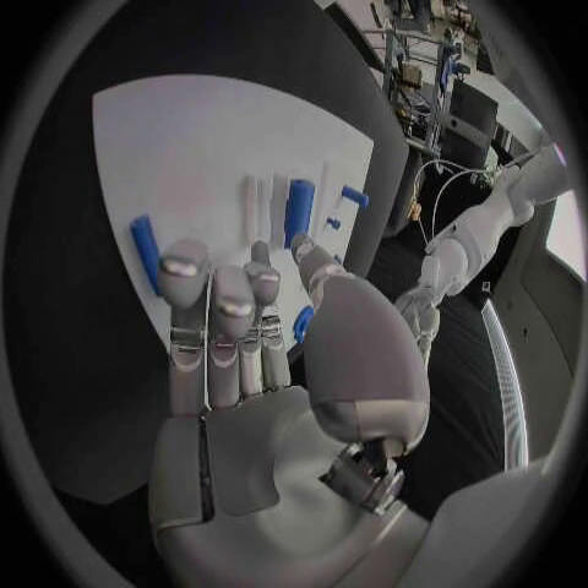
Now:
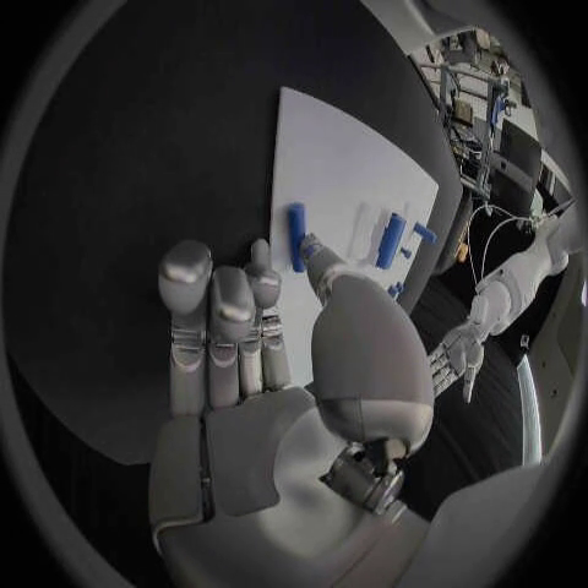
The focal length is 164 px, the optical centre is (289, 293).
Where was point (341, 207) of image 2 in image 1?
[208, 191]
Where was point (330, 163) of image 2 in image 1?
[176, 144]
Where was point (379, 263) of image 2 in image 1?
[287, 242]
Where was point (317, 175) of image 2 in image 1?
[161, 165]
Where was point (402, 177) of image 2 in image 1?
[309, 133]
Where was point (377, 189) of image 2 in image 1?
[267, 153]
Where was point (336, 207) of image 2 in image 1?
[201, 193]
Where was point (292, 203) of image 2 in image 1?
[136, 211]
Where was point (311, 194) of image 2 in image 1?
[159, 190]
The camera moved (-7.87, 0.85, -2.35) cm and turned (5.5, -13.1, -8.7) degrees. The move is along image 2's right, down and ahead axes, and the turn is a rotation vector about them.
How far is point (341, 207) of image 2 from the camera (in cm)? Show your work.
Same point in image 1: (208, 191)
Lens distortion: too large to triangulate
Depth by eye ≈ 15.2 cm
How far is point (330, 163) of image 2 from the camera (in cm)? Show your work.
Same point in image 1: (176, 144)
Lens distortion: too large to triangulate
Depth by eye ≈ 12.3 cm
